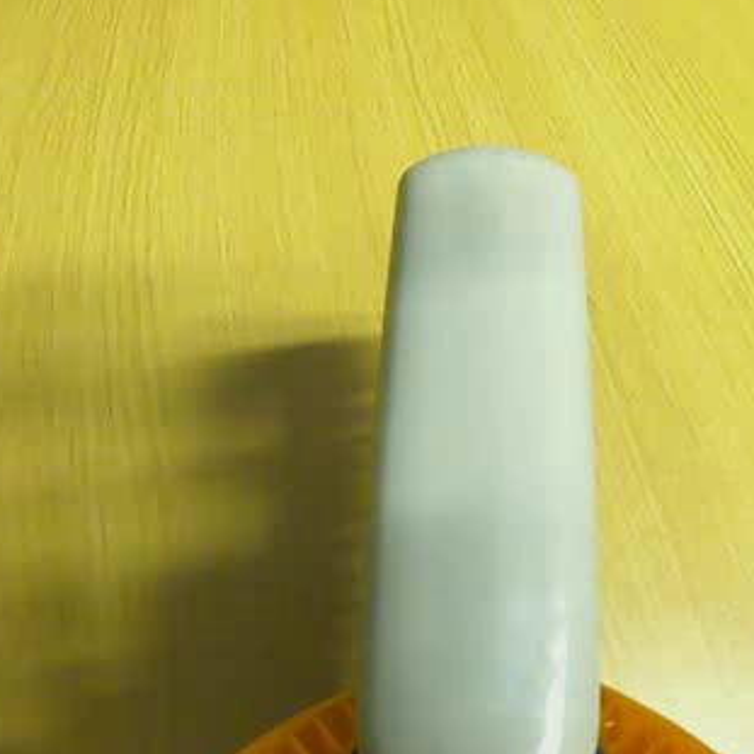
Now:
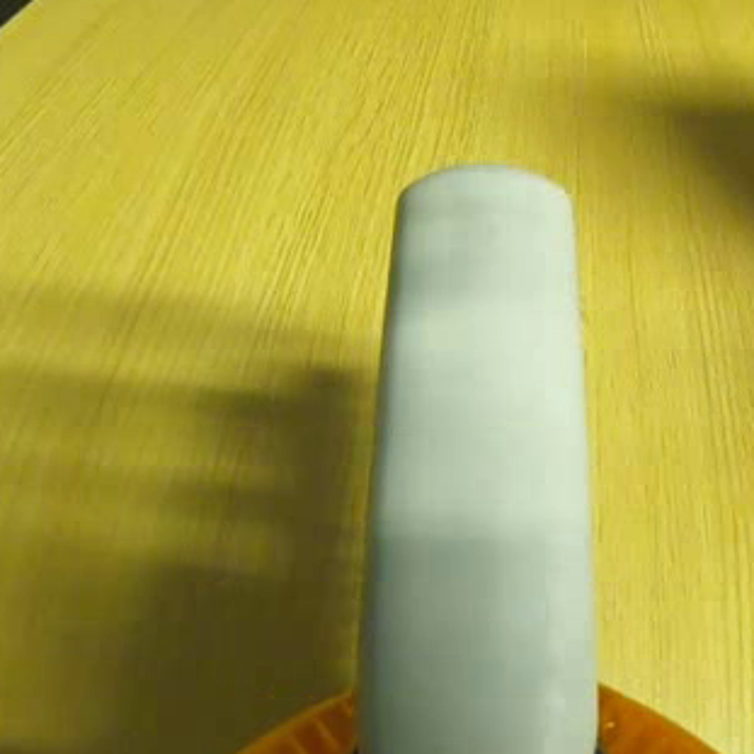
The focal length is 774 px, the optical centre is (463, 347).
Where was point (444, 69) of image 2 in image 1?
[131, 5]
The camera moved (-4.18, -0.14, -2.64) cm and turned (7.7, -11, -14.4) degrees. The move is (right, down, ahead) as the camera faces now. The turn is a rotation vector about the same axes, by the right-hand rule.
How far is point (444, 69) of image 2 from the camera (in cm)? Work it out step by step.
Same point in image 1: (131, 5)
Lens distortion: too large to triangulate
Depth by eye ≈ 40.8 cm
